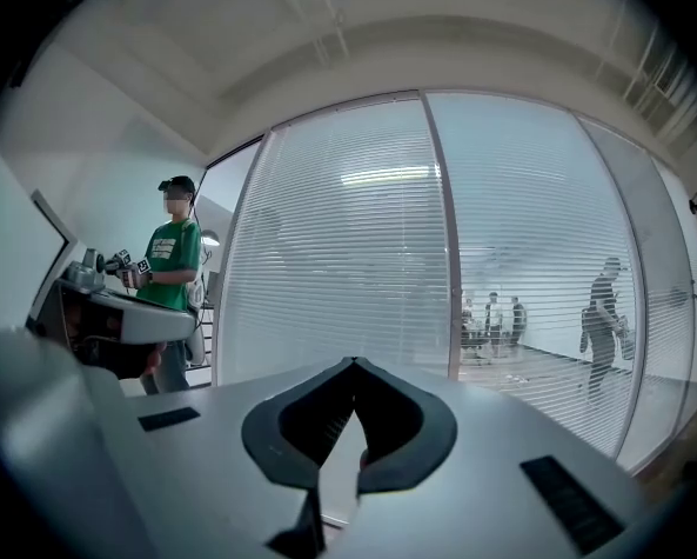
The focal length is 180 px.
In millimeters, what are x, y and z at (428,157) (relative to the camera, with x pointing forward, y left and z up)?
(606, -334, 508)

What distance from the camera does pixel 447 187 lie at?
55.5 centimetres

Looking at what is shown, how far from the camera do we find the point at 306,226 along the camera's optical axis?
2.463ft

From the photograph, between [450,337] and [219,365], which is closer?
[450,337]

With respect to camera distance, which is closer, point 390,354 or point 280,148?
point 390,354

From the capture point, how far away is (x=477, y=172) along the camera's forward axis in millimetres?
518

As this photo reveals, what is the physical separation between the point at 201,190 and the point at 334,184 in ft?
5.071

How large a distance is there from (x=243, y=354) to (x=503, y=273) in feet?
3.582

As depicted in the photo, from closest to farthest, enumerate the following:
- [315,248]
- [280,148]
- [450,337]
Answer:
[450,337] < [315,248] < [280,148]

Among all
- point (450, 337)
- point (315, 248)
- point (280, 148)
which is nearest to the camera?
point (450, 337)

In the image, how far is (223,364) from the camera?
2.597 ft

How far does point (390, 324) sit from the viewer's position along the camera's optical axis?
0.551 m

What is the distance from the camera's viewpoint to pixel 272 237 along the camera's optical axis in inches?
32.12

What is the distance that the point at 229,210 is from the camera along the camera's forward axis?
103.6cm

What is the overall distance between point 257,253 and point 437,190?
856 millimetres

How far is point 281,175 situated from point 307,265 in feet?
2.012

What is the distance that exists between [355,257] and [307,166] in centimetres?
61.1

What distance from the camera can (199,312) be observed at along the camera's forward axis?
0.990 m

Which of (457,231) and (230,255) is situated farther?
(230,255)

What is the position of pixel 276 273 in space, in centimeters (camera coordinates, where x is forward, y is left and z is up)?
(76.0, 32.0, 2.4)

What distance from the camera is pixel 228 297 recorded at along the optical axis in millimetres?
857

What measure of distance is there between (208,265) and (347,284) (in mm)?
1018

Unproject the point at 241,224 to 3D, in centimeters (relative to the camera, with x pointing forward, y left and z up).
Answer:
(93.8, 64.1, 32.3)
